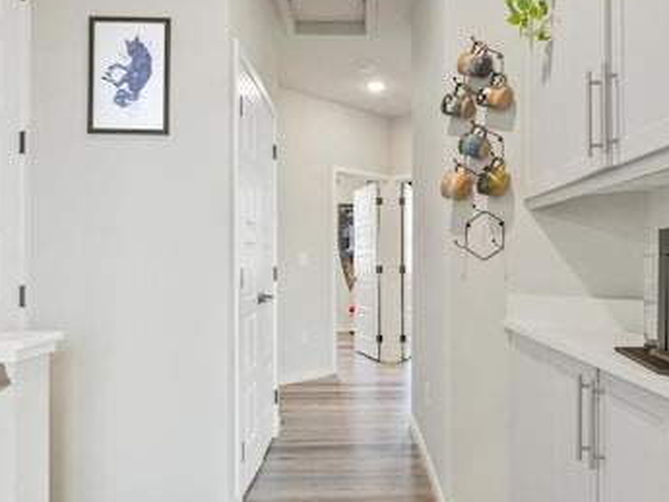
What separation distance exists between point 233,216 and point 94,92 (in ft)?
2.66

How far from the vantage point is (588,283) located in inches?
86.7

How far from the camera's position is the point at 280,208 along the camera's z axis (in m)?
5.38

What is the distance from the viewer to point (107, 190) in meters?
2.60

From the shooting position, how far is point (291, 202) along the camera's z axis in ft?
18.1

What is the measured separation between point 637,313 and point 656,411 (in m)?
0.96

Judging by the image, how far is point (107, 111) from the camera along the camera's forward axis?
103 inches

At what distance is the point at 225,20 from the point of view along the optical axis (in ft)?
8.68

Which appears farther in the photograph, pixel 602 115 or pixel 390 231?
pixel 390 231

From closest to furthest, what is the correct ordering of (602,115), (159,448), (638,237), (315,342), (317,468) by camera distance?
(602,115), (638,237), (159,448), (317,468), (315,342)

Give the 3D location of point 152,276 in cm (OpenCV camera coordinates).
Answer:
(-80, 12, 260)

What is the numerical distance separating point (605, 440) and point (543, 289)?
0.92 m

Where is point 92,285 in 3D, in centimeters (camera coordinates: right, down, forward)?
(-106, 16, 260)

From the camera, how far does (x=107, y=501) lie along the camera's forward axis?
8.39ft

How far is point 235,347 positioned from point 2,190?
116cm

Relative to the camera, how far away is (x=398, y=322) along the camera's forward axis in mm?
6506

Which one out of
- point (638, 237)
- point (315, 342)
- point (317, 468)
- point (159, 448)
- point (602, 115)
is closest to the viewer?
point (602, 115)

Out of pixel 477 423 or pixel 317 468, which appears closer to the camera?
pixel 477 423

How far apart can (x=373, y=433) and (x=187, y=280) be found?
1.85 metres

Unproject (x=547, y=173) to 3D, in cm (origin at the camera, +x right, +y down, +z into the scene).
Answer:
(76, -27, 202)

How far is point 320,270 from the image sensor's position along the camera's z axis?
5.65 metres

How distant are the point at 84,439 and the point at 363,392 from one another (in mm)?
2773
